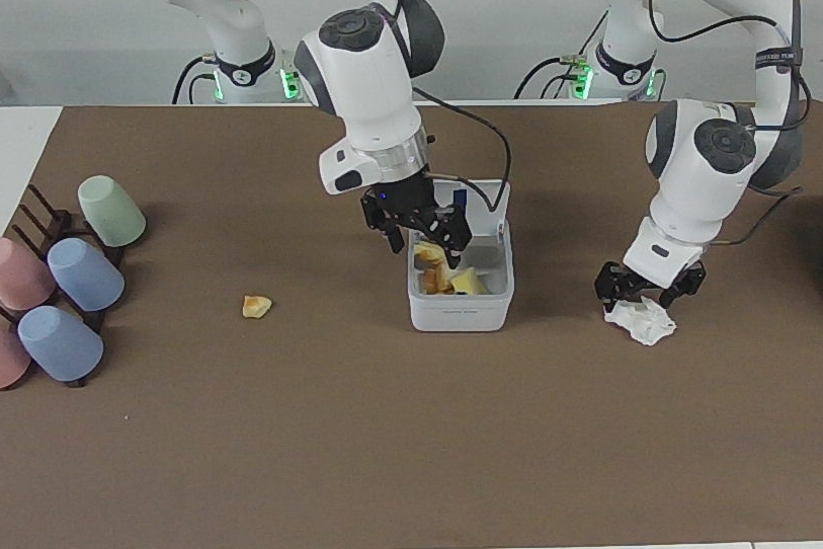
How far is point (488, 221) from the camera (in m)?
0.933
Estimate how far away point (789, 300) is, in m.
0.997
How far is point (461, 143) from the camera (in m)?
1.183
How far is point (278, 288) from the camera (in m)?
0.993
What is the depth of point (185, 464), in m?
0.833
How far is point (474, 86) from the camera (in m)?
2.045
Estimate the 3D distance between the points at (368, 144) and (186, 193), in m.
0.560
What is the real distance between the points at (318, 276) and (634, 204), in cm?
56.4
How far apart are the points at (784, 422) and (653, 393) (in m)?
0.182
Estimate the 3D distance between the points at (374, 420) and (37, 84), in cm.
174.3
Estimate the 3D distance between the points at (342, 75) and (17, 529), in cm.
70.6
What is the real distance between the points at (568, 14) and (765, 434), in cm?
134.0
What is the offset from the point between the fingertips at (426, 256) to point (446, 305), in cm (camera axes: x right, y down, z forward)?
2.8, 7.0, 1.9
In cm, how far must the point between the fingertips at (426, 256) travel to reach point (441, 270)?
11.4
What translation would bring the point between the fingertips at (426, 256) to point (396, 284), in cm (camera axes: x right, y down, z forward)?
-5.2, 5.1, 14.0
